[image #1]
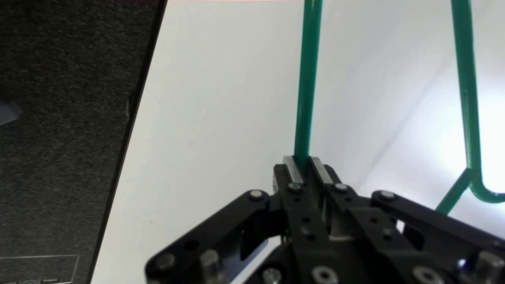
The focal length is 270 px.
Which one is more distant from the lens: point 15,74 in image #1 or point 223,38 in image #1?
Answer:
Point 15,74 in image #1 is further away.
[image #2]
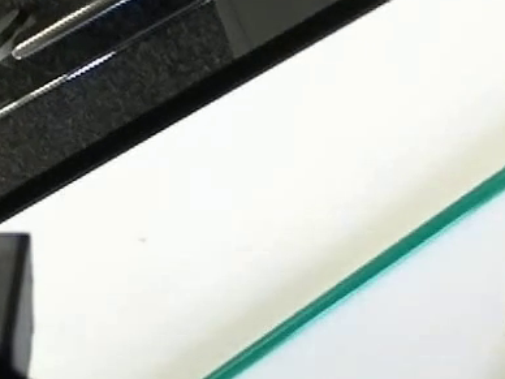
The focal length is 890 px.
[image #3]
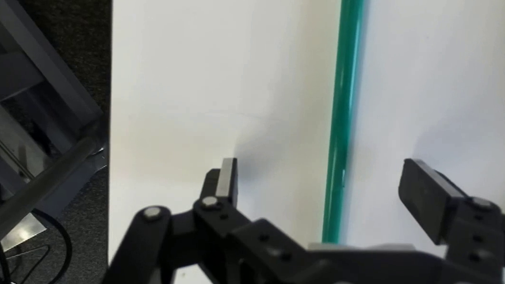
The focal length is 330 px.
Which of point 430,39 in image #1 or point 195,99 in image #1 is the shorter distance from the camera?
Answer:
Point 195,99 in image #1 is the nearer one.
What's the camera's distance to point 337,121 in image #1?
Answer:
Point 337,121 in image #1 sits about 30.7 centimetres away.
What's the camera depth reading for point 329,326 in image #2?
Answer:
Roughly 43.9 centimetres from the viewpoint.
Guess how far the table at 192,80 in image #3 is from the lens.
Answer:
14.3 centimetres or so.
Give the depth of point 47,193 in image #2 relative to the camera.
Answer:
Approximately 38.5 centimetres.
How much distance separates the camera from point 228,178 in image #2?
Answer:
The camera is 39.2 centimetres from point 228,178 in image #2.
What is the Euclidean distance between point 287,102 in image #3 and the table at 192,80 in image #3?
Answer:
4.4 centimetres or so.
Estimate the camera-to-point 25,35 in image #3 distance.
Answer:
It's roughly 76.1 centimetres from the lens.
